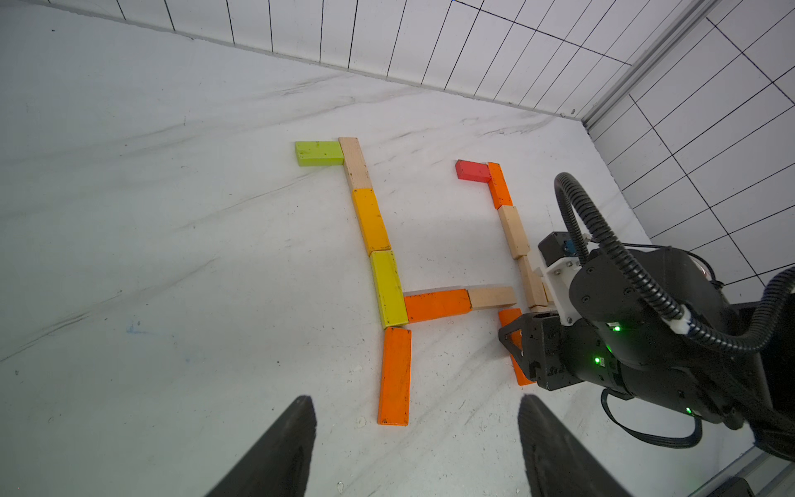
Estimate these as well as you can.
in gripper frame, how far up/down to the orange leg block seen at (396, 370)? 152mm down
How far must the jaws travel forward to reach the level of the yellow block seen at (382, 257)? 242mm
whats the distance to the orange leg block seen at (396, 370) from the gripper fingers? 212mm
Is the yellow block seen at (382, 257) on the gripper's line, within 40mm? Nope
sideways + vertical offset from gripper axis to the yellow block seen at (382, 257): 35mm to the left and 77mm down
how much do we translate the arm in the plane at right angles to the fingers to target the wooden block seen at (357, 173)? 74mm to the left and 2mm up
